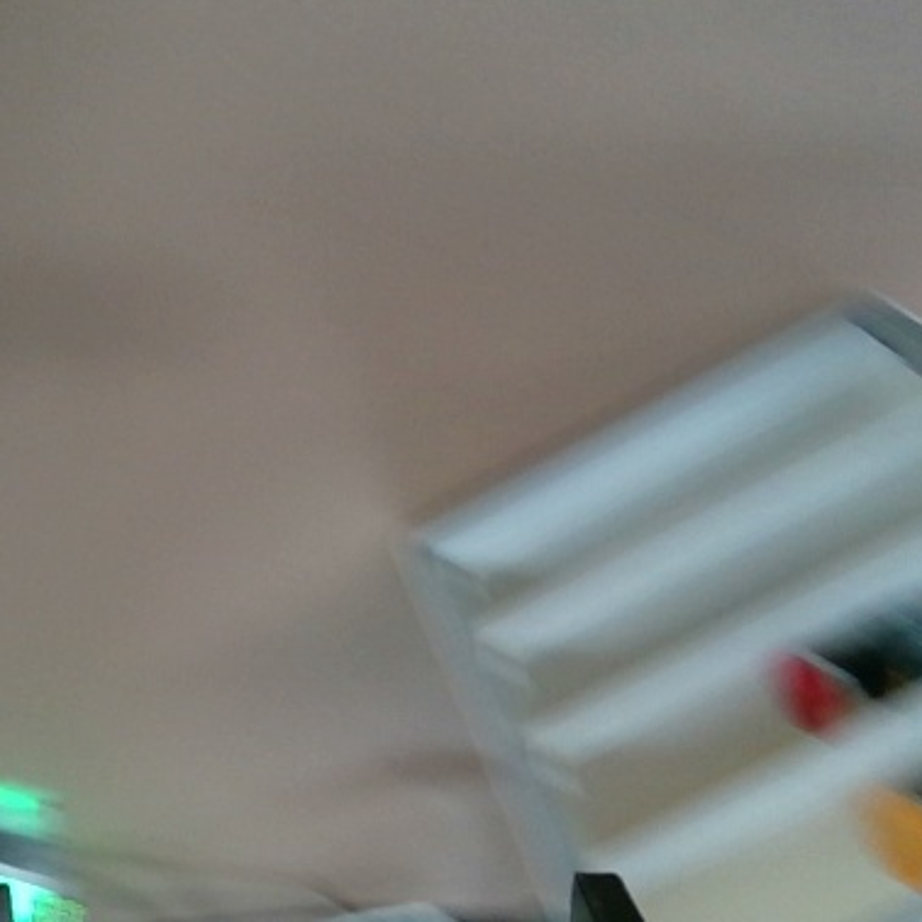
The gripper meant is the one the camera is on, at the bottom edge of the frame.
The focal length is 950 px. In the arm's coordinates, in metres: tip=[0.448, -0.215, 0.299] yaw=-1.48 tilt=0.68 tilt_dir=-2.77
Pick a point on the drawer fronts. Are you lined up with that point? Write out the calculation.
Drawer fronts: pixel (793, 654)
Where the gripper would land, going straight down: (160, 207)
Gap right in the picture ≈ 0.238 m
Gap up in the picture ≈ -0.162 m
Picture right, in the arm's axes = (cos(yaw), sin(yaw)) = (cos(-1.48), sin(-1.48)) = (0.091, -0.996)
Picture up, in the arm's axes = (-sin(yaw), cos(yaw)) = (0.996, 0.091)
Move = gap right × picture right + gap up × picture up = 0.238 × (0.091, -0.996) + (-0.162) × (0.996, 0.091) = (-0.140, -0.252) m
Target = tip + move = (0.448, -0.215) + (-0.140, -0.252) = (0.308, -0.467) m
Distance to move = √((-0.140)² + (-0.252)²) = 0.288 m
Lined up (within 0.02 m)? 0.288 ≥ 0.02, so no
